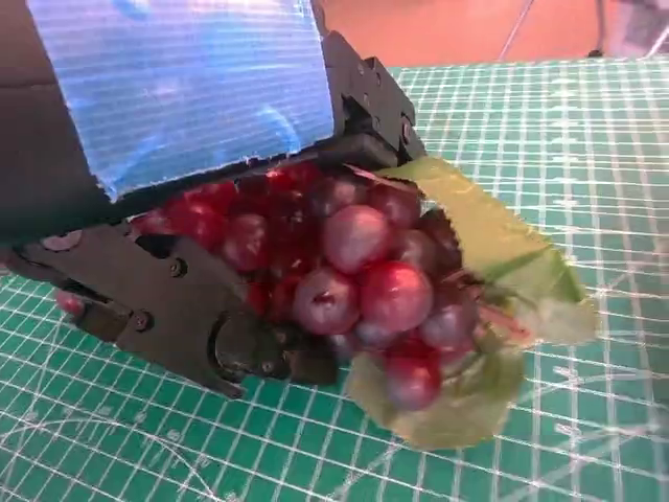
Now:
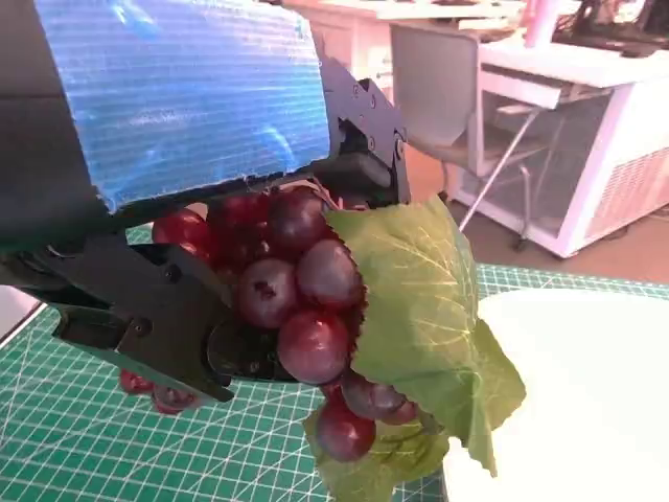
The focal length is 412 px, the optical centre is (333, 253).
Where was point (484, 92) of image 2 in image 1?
out of view
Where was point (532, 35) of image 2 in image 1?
out of view
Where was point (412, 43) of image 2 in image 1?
out of view
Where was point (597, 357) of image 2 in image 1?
out of view
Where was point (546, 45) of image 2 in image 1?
out of view
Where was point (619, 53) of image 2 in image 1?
out of view
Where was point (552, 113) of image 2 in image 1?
out of view
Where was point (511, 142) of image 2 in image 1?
out of view
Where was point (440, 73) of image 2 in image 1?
out of view
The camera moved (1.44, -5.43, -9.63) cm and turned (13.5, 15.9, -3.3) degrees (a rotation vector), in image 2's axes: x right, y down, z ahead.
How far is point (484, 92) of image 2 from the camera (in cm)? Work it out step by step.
In image 1: out of view, so can't triangulate
Depth by eye: about 147.4 cm
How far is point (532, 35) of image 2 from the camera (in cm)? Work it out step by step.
In image 1: out of view, so can't triangulate
Depth by eye: about 137.6 cm
